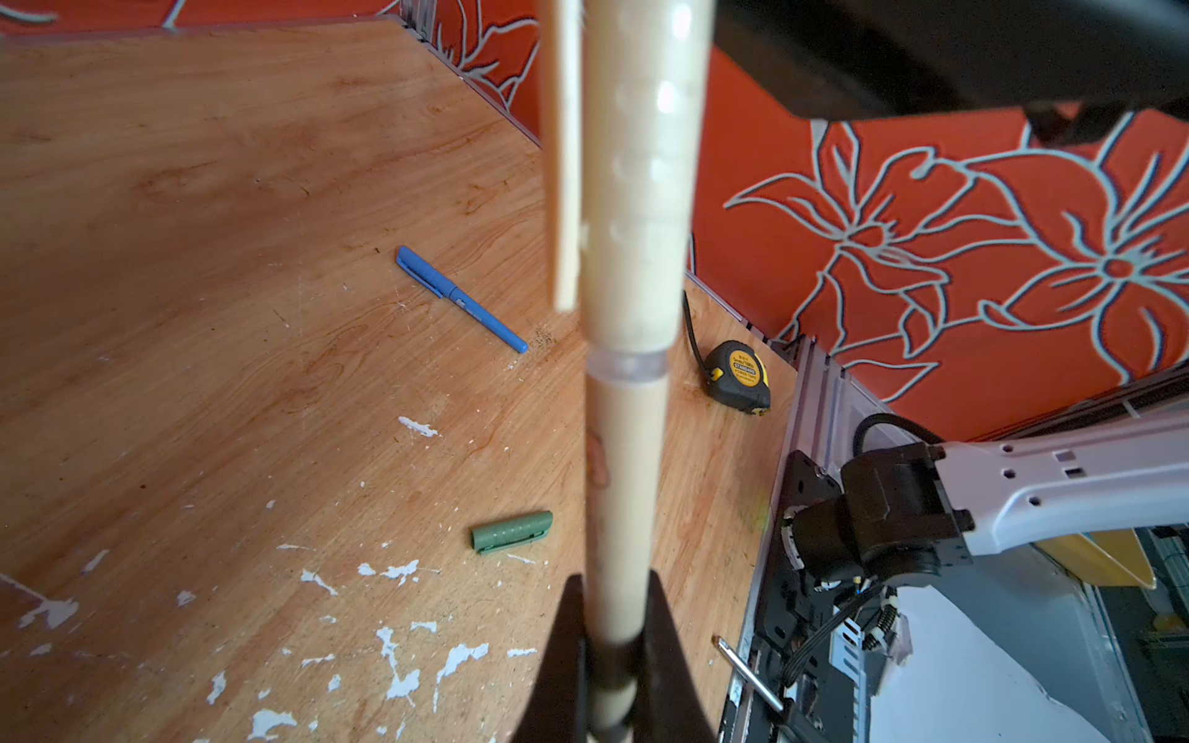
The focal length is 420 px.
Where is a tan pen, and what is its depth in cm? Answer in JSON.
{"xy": [633, 125], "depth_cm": 4.1}
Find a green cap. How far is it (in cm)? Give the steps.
Pixel: (514, 532)
Edge pixels: (472, 542), (551, 524)
Span in the image = sqrt((551 - 472)^2 + (542 - 524)^2) = 81 px
Physical span: about 5.5 cm
Distance from the camera = focal length * physical span / span in the image = 420 * 5.5 / 81 = 28.5 cm
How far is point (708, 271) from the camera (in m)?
0.64
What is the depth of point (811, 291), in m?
0.59
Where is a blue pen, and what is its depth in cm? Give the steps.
Pixel: (410, 261)
Edge pixels: (397, 252), (526, 351)
Span in the image = sqrt((526 - 397)^2 + (351 - 252)^2) = 163 px
Physical span: about 13.7 cm
Distance from the camera = focal length * physical span / span in the image = 420 * 13.7 / 163 = 35.3 cm
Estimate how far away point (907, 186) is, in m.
0.47
